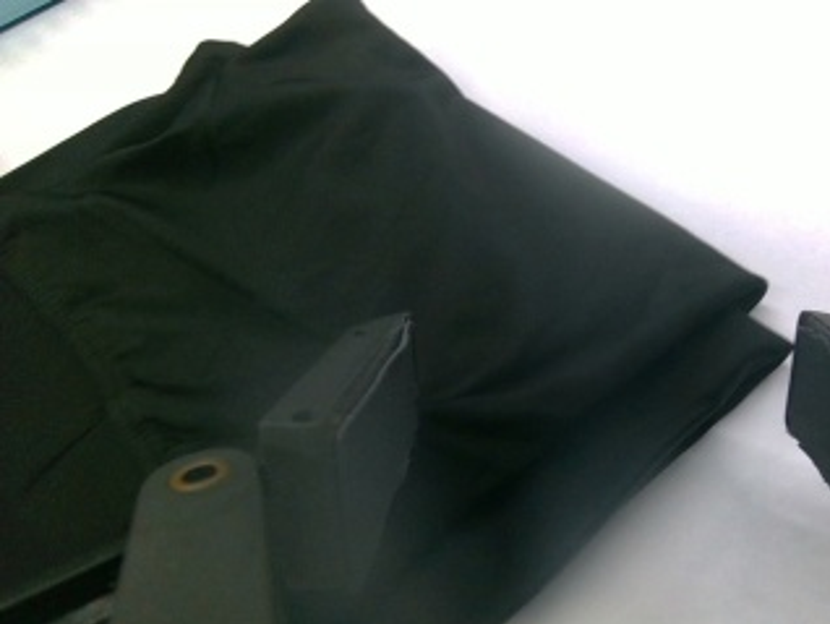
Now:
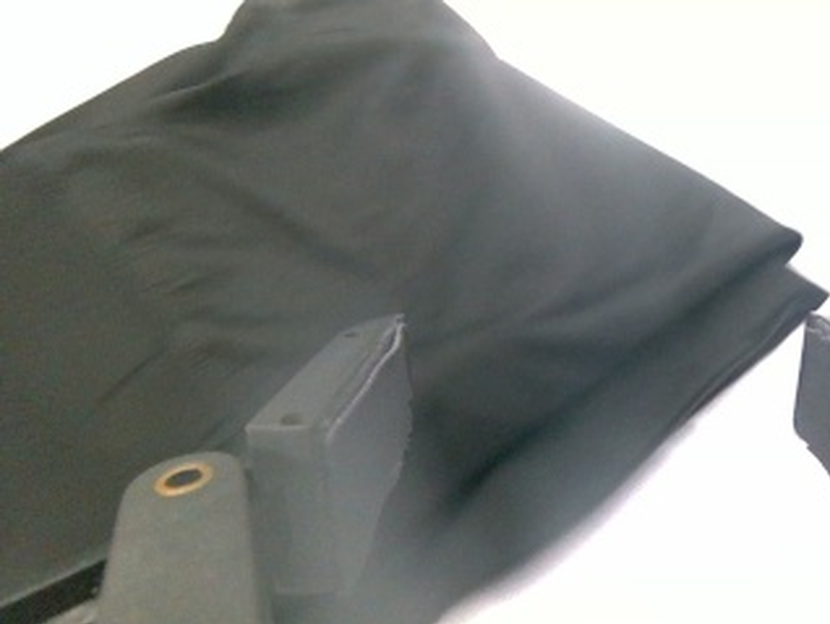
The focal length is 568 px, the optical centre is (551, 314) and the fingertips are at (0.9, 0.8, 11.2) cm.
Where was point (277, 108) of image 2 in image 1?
[225, 163]
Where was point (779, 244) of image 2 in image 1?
[742, 291]
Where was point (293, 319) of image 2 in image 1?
[236, 385]
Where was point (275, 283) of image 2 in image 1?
[217, 348]
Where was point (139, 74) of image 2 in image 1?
[85, 131]
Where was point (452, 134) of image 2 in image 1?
[406, 183]
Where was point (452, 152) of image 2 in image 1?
[405, 203]
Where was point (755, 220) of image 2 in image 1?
[718, 265]
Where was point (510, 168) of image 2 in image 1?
[469, 215]
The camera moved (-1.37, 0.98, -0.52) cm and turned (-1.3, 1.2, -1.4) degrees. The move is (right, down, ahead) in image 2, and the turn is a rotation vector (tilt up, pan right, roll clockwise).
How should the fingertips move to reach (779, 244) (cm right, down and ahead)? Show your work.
In image 1: (742, 291)
Lens distortion: small
Without the rotation = (742, 291) rotated by (1.3, -1.2, 1.4) degrees = (730, 283)
Parallax in x = 730 - 779 = -49 px
Pixels from centre = 730 - 551 = 179 px
Depth = (focal length * move right - pixels from centre * move ahead) / parallax = (568 * (-1.37) - 179 * (-0.52)) / (-49) = (-778.16 - (-93.08)) / (-49) = -685.08 / (-49) = 14.0 cm
Right of the camera = (x - centre x) * depth / focal length = (779 - 551) * 14.0 / 568 = 5.6 cm
Down from the camera = (y - centre y) * depth / focal length = (244 - 314) * 14.0 / 568 = -1.7 cm
From the fingertips = (right, down, depth) - fingertips = (5.6, -1.7, 14.0) - (0.9, 0.8, 11.2) = (4.7, -2.5, 2.8) cm
Between the fingers? no
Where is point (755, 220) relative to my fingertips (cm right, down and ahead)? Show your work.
In image 1: (718, 265)
Lens distortion: small
Without the rotation = (718, 265) rotated by (1.3, -1.2, 1.4) degrees = (707, 256)
Parallax in x = 707 - 755 = -48 px
Pixels from centre = 707 - 551 = 156 px
Depth = (focal length * move right - pixels from centre * move ahead) / parallax = (568 * (-1.37) - 156 * (-0.52)) / (-48) = (-778.16 - (-81.12)) / (-48) = -697.04 / (-48) = 14.5 cm
Right of the camera = (x - centre x) * depth / focal length = (755 - 551) * 14.5 / 568 = 5.2 cm
Down from the camera = (y - centre y) * depth / focal length = (220 - 314) * 14.5 / 568 = -2.4 cm
From the fingertips = (right, down, depth) - fingertips = (5.2, -2.4, 14.5) - (0.9, 0.8, 11.2) = (4.3, -3.2, 3.3) cm
Between the fingers? no
